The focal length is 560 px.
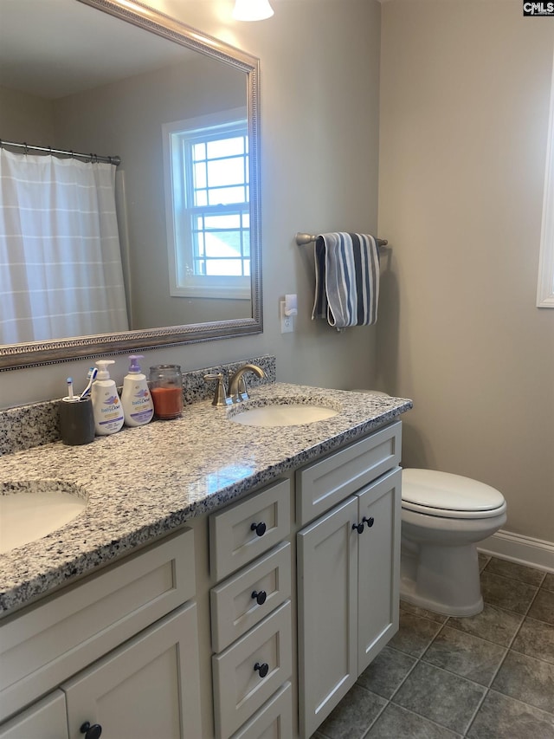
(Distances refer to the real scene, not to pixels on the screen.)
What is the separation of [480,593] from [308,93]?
6.72 ft

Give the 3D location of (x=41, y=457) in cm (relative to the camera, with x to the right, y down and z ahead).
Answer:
(-52, 19, 125)

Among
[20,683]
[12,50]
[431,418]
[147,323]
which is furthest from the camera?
[431,418]

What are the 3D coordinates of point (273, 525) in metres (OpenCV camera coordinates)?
(-0.01, 0.35, 1.25)

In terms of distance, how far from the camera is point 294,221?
83.4 inches

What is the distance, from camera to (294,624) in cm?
136

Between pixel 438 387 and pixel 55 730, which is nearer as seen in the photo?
pixel 55 730

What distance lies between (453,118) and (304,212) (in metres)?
0.84

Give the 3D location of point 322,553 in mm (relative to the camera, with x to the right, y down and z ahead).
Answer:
(116, 467, 1424)

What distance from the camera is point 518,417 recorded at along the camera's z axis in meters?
2.42

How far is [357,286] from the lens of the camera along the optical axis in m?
2.32

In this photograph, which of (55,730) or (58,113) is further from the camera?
(58,113)

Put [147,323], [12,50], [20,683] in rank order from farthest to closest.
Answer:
[147,323] → [12,50] → [20,683]

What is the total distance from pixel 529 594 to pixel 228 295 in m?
1.69

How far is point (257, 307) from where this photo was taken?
199 cm

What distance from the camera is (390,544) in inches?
69.6

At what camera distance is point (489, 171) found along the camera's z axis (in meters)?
2.35

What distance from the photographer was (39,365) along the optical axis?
1.34 m

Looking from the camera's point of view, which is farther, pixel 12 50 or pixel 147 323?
pixel 147 323

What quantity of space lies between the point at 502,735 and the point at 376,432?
2.99 ft

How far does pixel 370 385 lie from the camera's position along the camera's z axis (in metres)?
2.80

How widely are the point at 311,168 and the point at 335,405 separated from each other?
0.99 metres

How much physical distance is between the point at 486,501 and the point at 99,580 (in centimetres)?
161
